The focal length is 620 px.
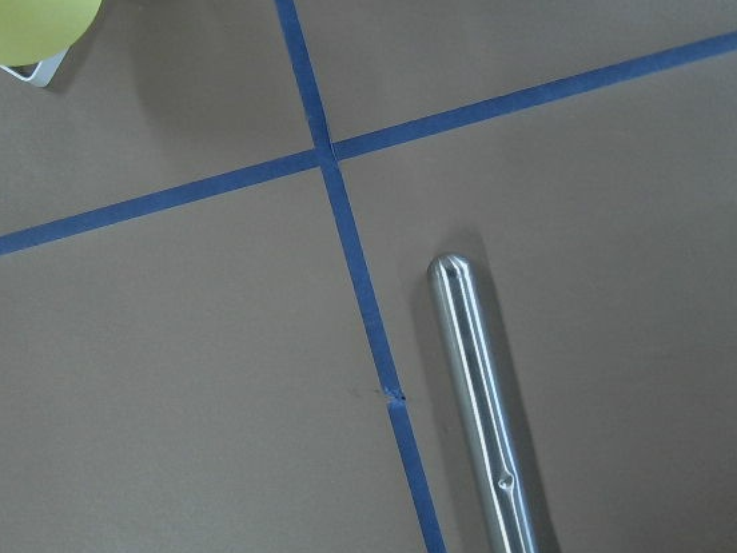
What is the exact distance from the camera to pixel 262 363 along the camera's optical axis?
1.109 feet

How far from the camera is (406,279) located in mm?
334

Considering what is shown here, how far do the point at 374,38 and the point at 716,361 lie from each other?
0.252 meters

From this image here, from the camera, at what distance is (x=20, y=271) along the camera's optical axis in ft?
1.107

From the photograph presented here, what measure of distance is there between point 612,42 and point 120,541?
379mm

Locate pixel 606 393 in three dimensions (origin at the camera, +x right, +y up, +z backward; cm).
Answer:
(12.9, -6.3, -33.5)

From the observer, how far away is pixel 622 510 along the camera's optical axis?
339 mm

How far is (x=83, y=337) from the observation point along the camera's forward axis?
1.112 feet

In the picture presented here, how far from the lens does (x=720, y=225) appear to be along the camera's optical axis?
329 mm

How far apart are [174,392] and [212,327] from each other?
41mm

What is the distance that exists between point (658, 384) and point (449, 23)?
0.223 m

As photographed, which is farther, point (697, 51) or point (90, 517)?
point (90, 517)

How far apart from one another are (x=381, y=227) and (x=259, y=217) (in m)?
0.065

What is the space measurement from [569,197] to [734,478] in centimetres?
17.9

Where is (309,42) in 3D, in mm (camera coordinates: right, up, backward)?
(-31, 124, -327)

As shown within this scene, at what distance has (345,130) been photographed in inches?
12.98

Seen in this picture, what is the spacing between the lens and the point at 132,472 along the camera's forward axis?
343 millimetres

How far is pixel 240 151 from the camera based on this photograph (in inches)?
13.05

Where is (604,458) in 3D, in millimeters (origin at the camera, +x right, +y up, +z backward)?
(128, -99, -338)
